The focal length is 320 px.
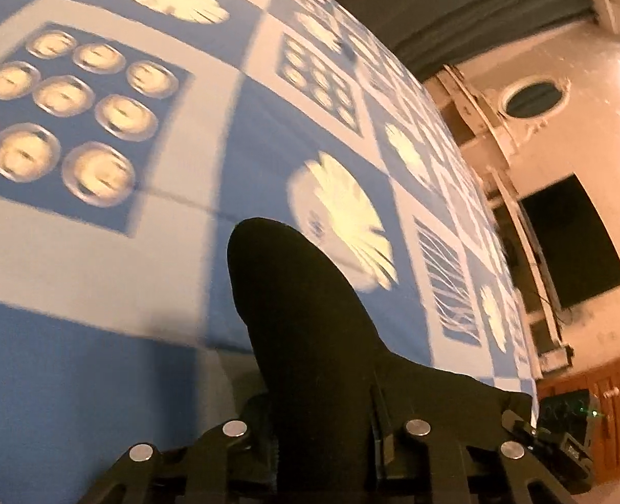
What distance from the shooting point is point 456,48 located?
2346mm

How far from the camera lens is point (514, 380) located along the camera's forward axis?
19.04 inches

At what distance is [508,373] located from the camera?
1.503 feet

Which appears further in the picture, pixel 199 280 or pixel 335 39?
pixel 335 39

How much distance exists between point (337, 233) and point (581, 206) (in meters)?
2.10

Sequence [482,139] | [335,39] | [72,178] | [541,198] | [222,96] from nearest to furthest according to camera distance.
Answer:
[72,178]
[222,96]
[335,39]
[541,198]
[482,139]

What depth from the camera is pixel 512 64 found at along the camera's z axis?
2241 mm

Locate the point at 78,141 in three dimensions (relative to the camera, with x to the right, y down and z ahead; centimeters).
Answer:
(-11.0, -5.7, 11.3)

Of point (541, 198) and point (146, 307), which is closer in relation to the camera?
point (146, 307)

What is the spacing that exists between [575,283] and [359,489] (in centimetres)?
199.1

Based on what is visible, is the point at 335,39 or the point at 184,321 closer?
the point at 184,321

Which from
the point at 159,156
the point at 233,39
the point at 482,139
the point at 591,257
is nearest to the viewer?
the point at 159,156

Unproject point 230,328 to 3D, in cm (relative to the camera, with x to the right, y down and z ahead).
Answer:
(-3.7, 3.5, 13.9)

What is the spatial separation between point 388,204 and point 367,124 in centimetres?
14.1

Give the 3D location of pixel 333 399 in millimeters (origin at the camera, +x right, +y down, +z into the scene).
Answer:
(6, 38, 75)

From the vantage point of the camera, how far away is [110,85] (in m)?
0.14

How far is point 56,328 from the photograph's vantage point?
8.4 cm

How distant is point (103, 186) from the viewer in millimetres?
118

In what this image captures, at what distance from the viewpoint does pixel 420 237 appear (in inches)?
14.11

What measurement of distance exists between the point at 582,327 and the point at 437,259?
1.88 metres

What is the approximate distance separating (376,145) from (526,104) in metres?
2.81

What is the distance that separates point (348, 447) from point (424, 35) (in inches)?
127.15

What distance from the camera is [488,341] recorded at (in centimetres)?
41.3
